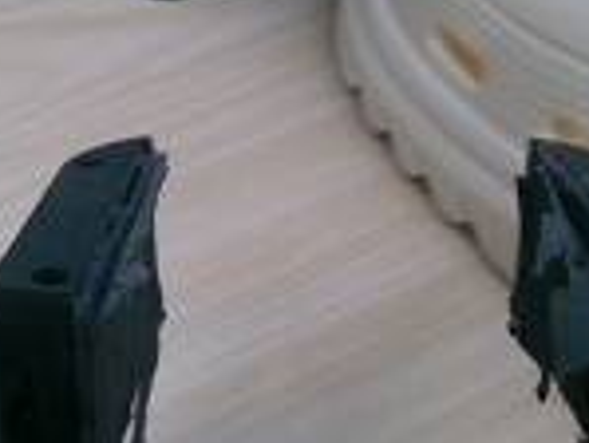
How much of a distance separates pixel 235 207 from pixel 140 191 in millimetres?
112

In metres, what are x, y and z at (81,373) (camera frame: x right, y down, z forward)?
(-0.018, 0.013, 0.073)

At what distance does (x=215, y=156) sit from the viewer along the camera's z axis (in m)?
0.213

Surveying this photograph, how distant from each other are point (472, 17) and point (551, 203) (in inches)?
3.65

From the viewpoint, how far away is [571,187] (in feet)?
0.312

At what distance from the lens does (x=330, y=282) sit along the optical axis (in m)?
0.193

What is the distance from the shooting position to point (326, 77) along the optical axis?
0.233 metres

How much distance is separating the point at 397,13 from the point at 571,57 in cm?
5.0

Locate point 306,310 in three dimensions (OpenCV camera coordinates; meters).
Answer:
(0.003, 0.019, 0.188)

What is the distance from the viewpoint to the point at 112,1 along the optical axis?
24.5 cm

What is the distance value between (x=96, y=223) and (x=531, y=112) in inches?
4.49

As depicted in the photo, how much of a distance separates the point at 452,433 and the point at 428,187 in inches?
2.50

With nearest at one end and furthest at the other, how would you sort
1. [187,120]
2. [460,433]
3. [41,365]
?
[41,365] → [460,433] → [187,120]

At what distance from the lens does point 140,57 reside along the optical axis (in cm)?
23.3

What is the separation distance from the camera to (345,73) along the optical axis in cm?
22.0

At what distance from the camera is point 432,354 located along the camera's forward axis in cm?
18.4

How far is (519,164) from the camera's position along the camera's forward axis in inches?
7.00

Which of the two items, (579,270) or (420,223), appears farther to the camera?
(420,223)

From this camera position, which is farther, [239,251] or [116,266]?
[239,251]

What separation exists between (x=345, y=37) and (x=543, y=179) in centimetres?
12.5

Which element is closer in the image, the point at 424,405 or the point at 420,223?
the point at 424,405

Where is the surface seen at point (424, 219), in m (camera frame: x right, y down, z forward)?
(0.031, -0.001, 0.206)

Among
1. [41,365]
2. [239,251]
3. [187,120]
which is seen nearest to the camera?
[41,365]
